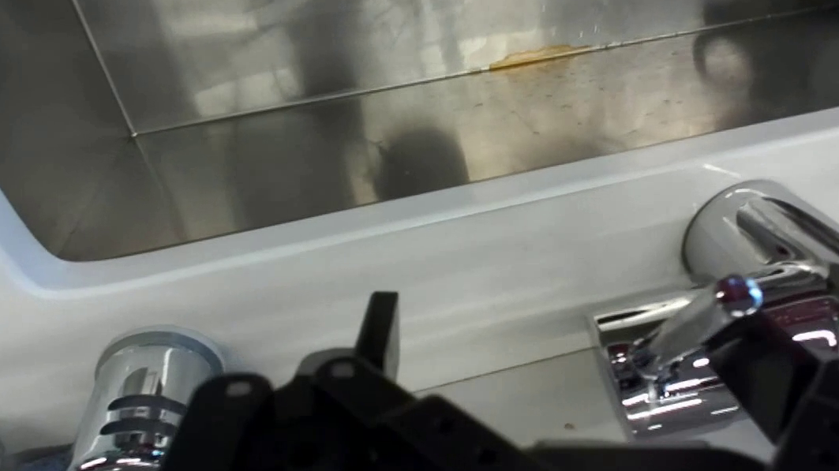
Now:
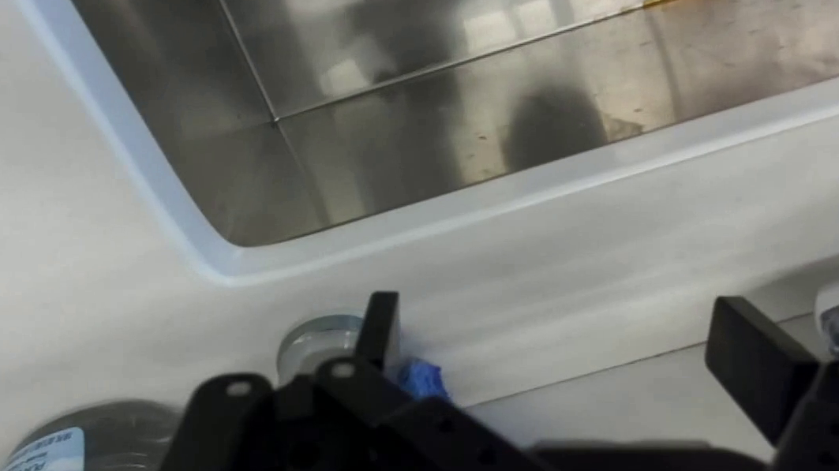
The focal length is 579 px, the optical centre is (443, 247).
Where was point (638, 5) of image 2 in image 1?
[485, 68]
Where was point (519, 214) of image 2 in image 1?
[337, 249]
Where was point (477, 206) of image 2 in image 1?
[300, 239]
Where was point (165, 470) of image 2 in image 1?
on the gripper
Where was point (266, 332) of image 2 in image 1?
[86, 345]
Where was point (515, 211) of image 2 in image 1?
[333, 246]
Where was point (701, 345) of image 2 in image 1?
[501, 371]
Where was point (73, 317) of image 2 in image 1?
out of view
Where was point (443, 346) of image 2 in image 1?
[267, 365]
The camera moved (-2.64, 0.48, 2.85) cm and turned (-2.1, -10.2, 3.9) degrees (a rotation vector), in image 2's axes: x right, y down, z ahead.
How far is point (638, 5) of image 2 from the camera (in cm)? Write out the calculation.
Match in image 1: (485, 68)
Lens distortion: small
With the camera's turn undone = (485, 68) rotated by (2.1, 10.2, -3.9) degrees = (579, 33)
Parallax in x = 579 − 638 = -59 px
Pixels from centre = 579 − 443 = 136 px
Depth = (focal length × move right − pixels from centre × move ahead) ÷ parallax = (579 × (-2.64) − 136 × 2.85) ÷ (-59) = (-1528.56 − 387.6) ÷ (-59) = -1916.16 ÷ (-59) = 32.5 cm
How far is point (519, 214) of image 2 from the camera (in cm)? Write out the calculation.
Match in image 1: (337, 249)
Lens distortion: small
With the camera's turn undone = (337, 249) rotated by (2.1, 10.2, -3.9) degrees = (441, 231)
Parallax in x = 441 − 519 = -78 px
Pixels from centre = 441 − 443 = -2 px
Depth = (focal length × move right − pixels from centre × move ahead) ÷ parallax = (579 × (-2.64) − (-2) × 2.85) ÷ (-78) = (-1528.56 − (-5.7)) ÷ (-78) = -1522.86 ÷ (-78) = 19.5 cm
